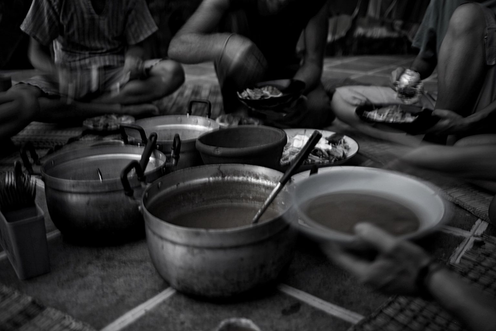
Estimate the camera's range to the aluminum pot seen at (222,243).
Answer: Approximately 95.9 centimetres
Need depth of the surface at (400,250) from the camera.
Answer: Approximately 82.3 centimetres
Does the surface at (360,235) lie farther from the camera than the surface at (263,174)?
Answer: No
From the camera, how far is the surface at (88,208)?
Answer: Approximately 113.7 centimetres
Please determine how far apart the aluminum pot seen at (222,243) and the surface at (263,174) are.
Answer: Approximately 23.5 centimetres
